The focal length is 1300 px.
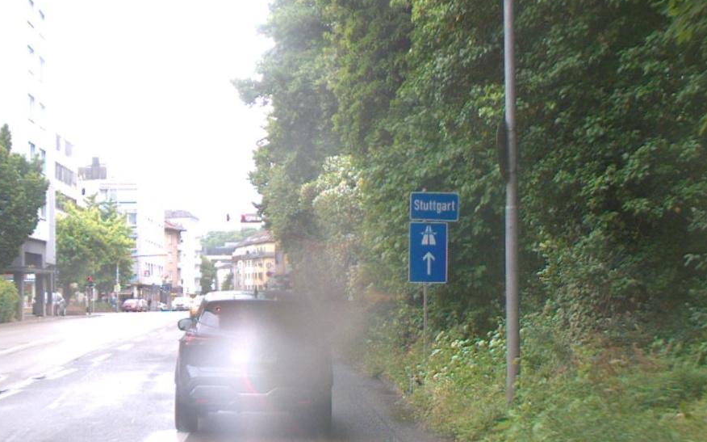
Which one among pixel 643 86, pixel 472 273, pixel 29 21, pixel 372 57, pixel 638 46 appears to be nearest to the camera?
pixel 643 86

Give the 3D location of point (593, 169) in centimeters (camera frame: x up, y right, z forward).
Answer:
(49, 243, 1357)

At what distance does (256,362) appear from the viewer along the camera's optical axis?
14.0 meters

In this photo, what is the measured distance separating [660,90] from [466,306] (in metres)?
7.83

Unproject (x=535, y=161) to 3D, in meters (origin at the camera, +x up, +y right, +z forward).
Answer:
(0.59, 1.87, 13.78)

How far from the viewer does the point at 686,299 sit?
1379 cm

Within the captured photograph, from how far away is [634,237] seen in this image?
1457 cm

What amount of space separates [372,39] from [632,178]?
11.7 meters

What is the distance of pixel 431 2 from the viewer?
589 inches

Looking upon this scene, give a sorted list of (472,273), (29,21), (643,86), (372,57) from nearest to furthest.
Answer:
(643,86) < (472,273) < (372,57) < (29,21)

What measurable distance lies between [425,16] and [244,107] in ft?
87.6

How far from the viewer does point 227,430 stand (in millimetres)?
14065

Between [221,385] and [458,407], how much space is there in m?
3.14

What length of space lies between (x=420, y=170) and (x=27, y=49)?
197 ft

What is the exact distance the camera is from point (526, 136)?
15.2 m

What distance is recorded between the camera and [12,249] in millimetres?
71031

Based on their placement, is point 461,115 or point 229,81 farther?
point 229,81

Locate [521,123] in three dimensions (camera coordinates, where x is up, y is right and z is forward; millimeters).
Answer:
(937, 1697, 13547)

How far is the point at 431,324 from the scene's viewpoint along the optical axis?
72.7ft

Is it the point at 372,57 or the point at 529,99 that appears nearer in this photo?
the point at 529,99

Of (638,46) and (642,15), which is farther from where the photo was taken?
(638,46)

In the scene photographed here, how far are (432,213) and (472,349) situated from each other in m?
3.07

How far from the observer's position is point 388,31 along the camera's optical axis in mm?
24416
